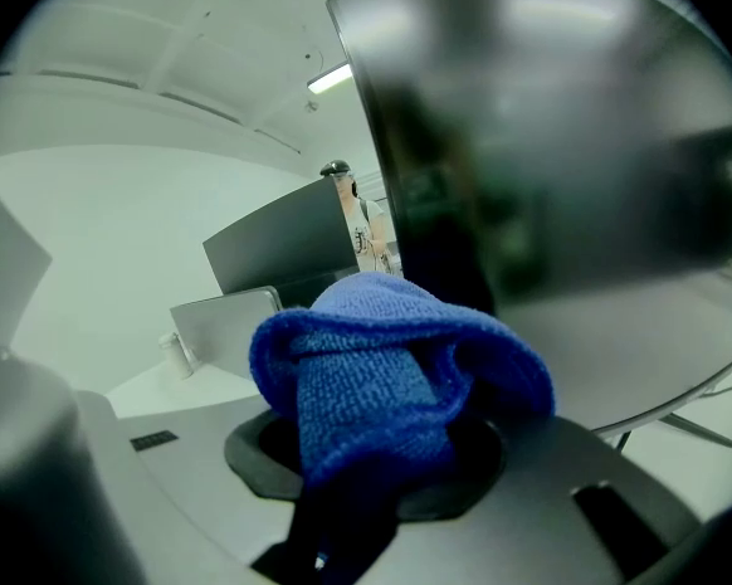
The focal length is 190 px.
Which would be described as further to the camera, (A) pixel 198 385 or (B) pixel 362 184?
(B) pixel 362 184

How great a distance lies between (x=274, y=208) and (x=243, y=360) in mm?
435

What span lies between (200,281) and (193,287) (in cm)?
9.7

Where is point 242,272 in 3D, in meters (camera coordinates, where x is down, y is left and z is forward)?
(-0.070, 0.440, 0.603)

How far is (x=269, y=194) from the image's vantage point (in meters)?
2.253

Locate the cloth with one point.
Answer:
(385, 373)

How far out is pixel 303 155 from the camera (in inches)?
122.42

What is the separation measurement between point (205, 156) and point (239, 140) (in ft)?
2.809

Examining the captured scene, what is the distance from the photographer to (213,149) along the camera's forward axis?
162.4 cm

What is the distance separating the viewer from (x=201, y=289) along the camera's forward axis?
4.751 ft

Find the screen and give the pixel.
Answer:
(561,157)

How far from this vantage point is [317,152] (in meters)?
3.020

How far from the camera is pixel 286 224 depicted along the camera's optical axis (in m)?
0.473

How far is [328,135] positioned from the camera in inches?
110.20

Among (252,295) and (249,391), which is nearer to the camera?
(252,295)

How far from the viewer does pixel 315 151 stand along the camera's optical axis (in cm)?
302.0

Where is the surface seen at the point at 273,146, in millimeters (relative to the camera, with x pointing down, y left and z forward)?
(-2445, 1550, 2522)

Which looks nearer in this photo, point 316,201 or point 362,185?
point 316,201

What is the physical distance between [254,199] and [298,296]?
7.343ft
